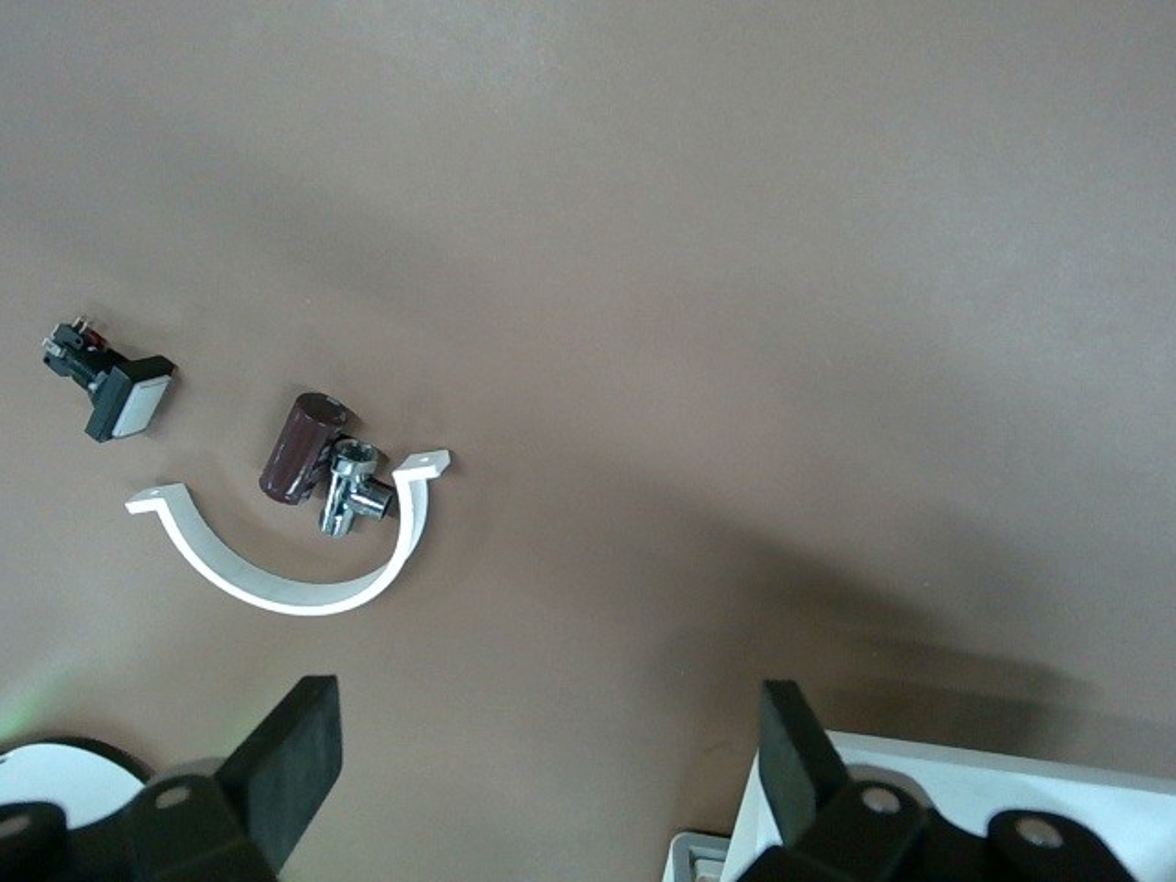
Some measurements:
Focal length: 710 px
Prompt: How far is the small white-faced switch from where the picture was taken?
Response: Roughly 38.3 centimetres.

Prompt: How far is the metal fitting from where the picture was taken?
Response: Roughly 41.0 centimetres.

Prompt: How far is the white curved clip from where the picture was taken?
Response: Roughly 44.8 centimetres.

Prompt: How far is the brown cylinder from where the picture was taken?
Response: Roughly 39.3 centimetres.

Prompt: What's the actual width across the brown cylinder?
Response: Just about 2.8 centimetres.

Prompt: Whats the length of the brown cylinder
Response: Best guess, 6.6 centimetres.

